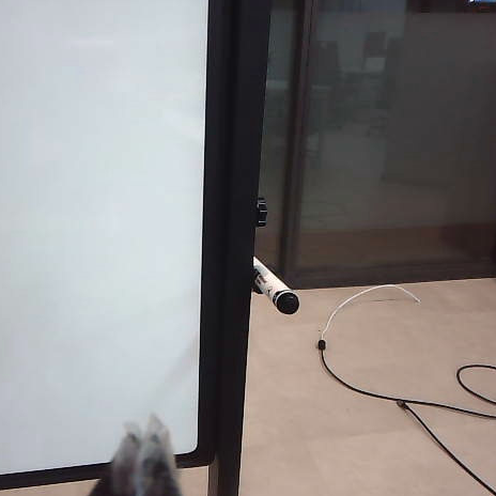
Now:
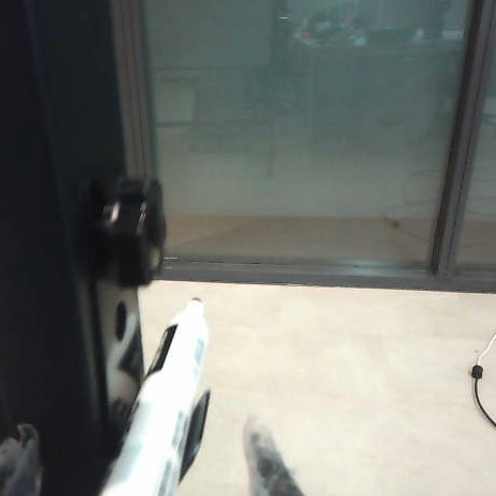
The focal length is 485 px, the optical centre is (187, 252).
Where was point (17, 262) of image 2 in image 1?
[242, 217]
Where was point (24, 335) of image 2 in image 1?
[238, 238]
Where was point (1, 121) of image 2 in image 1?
[245, 182]
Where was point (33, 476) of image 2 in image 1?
on the gripper
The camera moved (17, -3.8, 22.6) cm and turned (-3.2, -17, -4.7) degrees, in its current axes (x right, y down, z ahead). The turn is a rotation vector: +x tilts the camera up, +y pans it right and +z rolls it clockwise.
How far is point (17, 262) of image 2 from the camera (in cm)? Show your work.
Same point in image 1: (242, 217)
Lens distortion: small
Corrected for the turn = (242, 217) rotated by (3.2, 17, 4.7) degrees = (402, 197)
Parallax in x = 402 - 17 = 385 px
Pixels from centre = 402 - 187 = 215 px
Depth = (focal length * move right - pixels from centre * move ahead) / parallax = (485 * 17 - 215 * 22.6) / 385 = (8245 - 4859) / 385 = 3386 / 385 = 8.8 cm
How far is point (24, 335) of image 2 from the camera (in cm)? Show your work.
Same point in image 1: (238, 238)
Lens distortion: small
Corrected for the turn = (238, 238) rotated by (3.2, 17, 4.7) degrees = (395, 219)
Parallax in x = 395 - 24 = 371 px
Pixels from centre = 395 - 187 = 208 px
Depth = (focal length * move right - pixels from centre * move ahead) / parallax = (485 * 17 - 208 * 22.6) / 371 = (8245 - 4700.8) / 371 = 3544.2 / 371 = 9.6 cm
